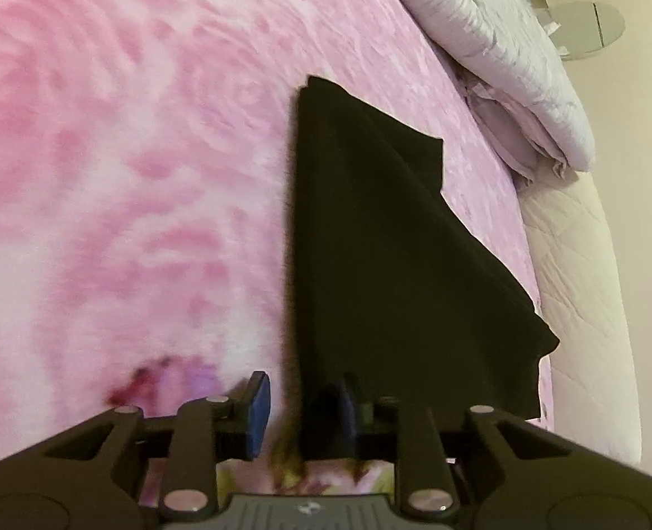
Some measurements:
> What's the range from the camera to the black garment at (x=373, y=237), in inches?
around 10 inches
> what's the real distance the pink rose-pattern bedspread at (x=37, y=148) to the folded lilac-white quilt at (x=501, y=36)
(in inches)
around 38 inches
> How far is the folded lilac-white quilt at (x=501, y=36) from where the picture was taken, in inches?
around 31 inches
> i need the depth for the pink rose-pattern bedspread at (x=37, y=148)
(in inches)
around 4 inches
> how far apart pixel (x=263, y=275) and pixel (x=345, y=260)
(in inches)
around 2 inches
